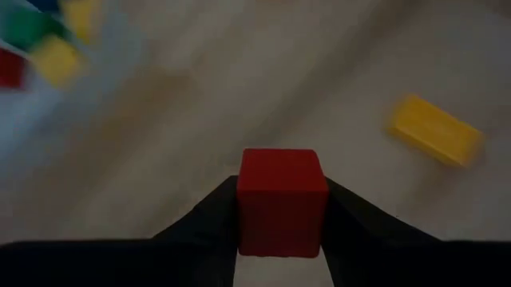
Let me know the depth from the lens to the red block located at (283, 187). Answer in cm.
about 8.4 cm
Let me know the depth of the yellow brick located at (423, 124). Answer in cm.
about 20.8 cm
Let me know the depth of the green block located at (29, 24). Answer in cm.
about 20.5 cm
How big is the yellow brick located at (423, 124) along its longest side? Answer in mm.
about 70 mm
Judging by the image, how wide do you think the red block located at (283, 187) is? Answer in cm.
about 3.0 cm
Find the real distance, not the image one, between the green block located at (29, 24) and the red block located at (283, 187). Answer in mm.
about 252 mm
